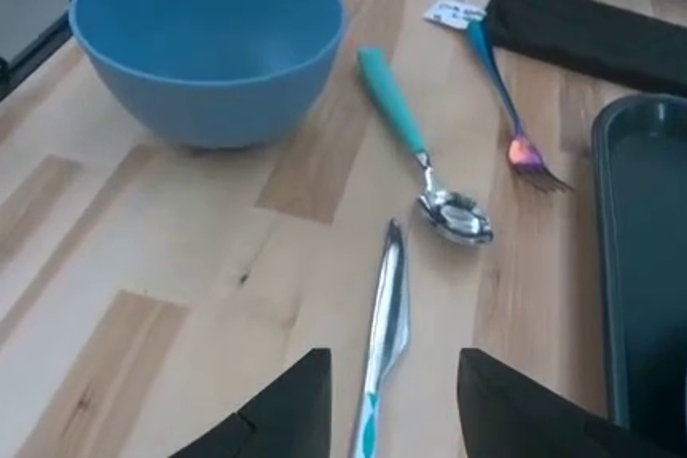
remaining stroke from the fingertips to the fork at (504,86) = 11.9 inches
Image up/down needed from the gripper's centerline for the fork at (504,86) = up
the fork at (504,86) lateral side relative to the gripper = right
